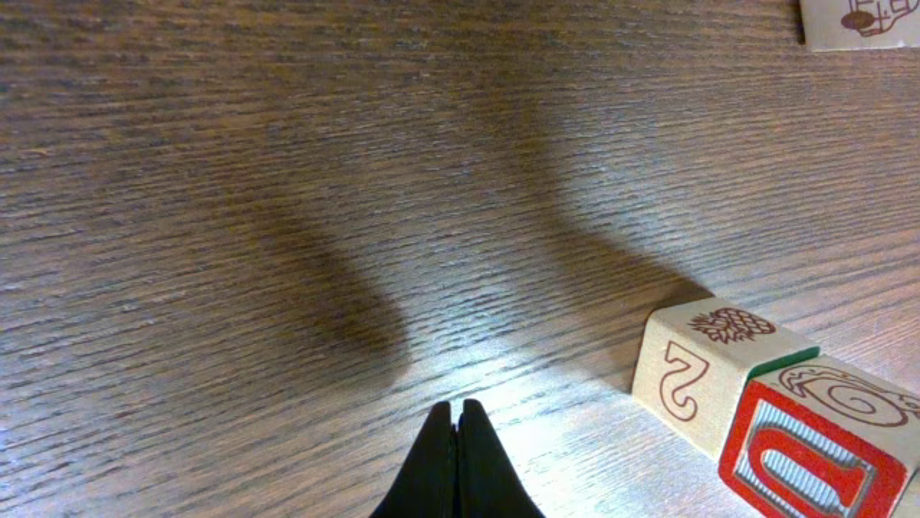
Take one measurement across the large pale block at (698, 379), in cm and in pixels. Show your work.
True span: about 3.8 cm
Opposite edges: (665, 421), (750, 314)
Span in the image = sqrt((750 - 665)^2 + (421 - 314)^2) = 137 px
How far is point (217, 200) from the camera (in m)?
0.08
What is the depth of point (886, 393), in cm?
10.1
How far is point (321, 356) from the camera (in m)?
0.09
